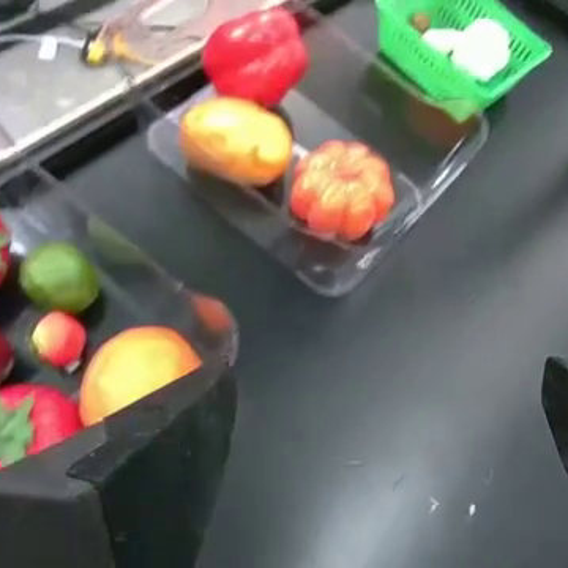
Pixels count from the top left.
If a loop walks image rows from top to bottom, which of the tomato @ (x=24, y=417) or the red pepper @ (x=253, y=52) does it hit last?
Answer:
The tomato
Packing a shelf left to right in the order shown in the photo, does the orange pumpkin @ (x=340, y=191) go in after or before the red pepper @ (x=253, y=52)?
Answer:
After
If an ultrasonic sensor beside the lens pinged both, which echo would return first: the red pepper @ (x=253, y=52) or the tomato @ (x=24, y=417)?
Answer:
The tomato
Between the orange pumpkin @ (x=340, y=191) and the tomato @ (x=24, y=417), which has the smaller pixel column number, counting from the image's left edge: the tomato @ (x=24, y=417) or the orange pumpkin @ (x=340, y=191)?
Answer:
The tomato
Looking from the camera, where would a wedge on the tomato @ (x=24, y=417) stop it from drifting sideways into the red pepper @ (x=253, y=52), right or left?
Answer:
Right
